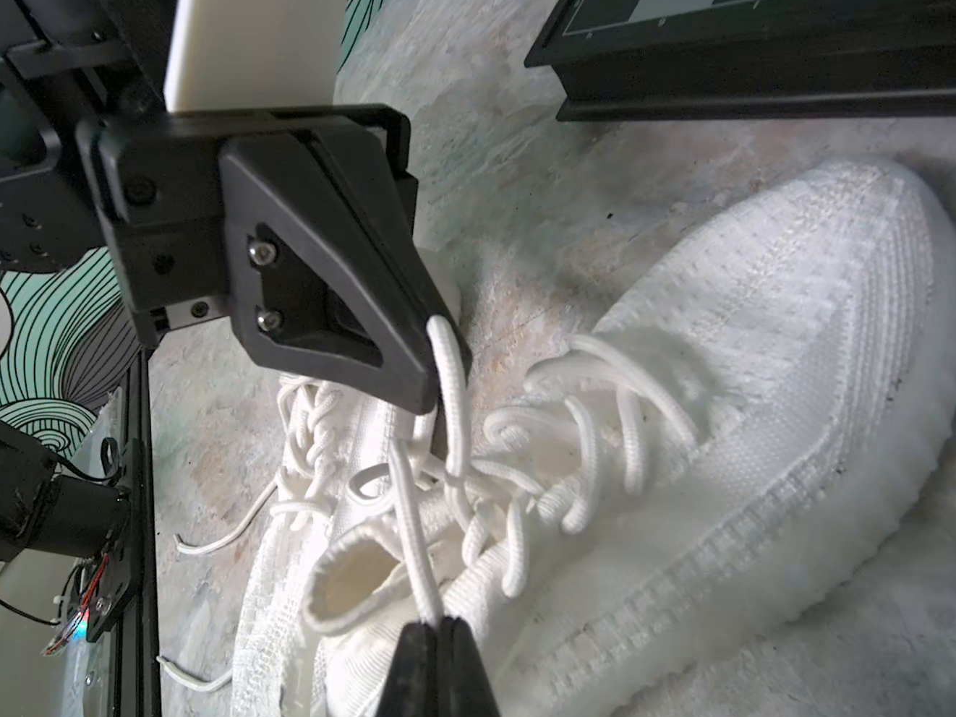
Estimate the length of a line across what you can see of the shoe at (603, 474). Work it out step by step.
Real size ≈ 22.9 cm
Opposite edges: (275, 702), (954, 232)
Size in pixels = √((954 - 275)² + (702 - 232)²) = 826 px
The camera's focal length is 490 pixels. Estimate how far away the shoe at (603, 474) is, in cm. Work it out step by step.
Depth = focal length × real size / size in pixels = 490 × 22.9 / 826 = 13.6 cm
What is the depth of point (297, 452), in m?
0.23
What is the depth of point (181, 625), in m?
0.34
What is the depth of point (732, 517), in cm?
12.1
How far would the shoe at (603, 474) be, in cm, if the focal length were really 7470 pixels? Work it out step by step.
Depth = focal length × real size / size in pixels = 7470 × 22.9 / 826 = 207.1 cm
